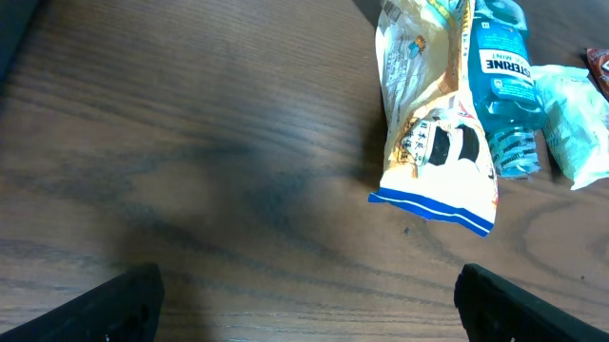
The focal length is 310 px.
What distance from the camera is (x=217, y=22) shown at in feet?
0.72

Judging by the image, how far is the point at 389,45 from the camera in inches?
9.77

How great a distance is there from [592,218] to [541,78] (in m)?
0.14

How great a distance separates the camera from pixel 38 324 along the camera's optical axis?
0.203 ft

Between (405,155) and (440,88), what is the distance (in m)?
0.05

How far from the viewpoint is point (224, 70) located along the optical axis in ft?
0.69

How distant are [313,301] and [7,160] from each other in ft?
0.59

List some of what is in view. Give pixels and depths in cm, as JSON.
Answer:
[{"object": "yellow snack bag", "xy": [433, 123], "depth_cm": 16.5}]

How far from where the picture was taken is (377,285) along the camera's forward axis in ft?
0.65

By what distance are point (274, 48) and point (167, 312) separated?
18.4 centimetres

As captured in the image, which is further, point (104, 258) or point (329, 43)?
point (329, 43)

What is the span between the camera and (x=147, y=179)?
0.17 m

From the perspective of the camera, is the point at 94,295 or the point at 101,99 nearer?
the point at 94,295

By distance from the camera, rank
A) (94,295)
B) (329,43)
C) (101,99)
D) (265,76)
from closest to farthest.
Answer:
(94,295), (101,99), (265,76), (329,43)

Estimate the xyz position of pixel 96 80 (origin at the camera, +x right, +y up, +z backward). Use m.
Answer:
(-0.124, 0.054, -0.181)

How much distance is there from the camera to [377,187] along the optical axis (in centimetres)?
22.0

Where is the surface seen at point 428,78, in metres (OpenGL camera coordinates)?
(0.077, 0.059, -0.194)

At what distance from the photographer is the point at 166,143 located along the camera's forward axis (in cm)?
18.3
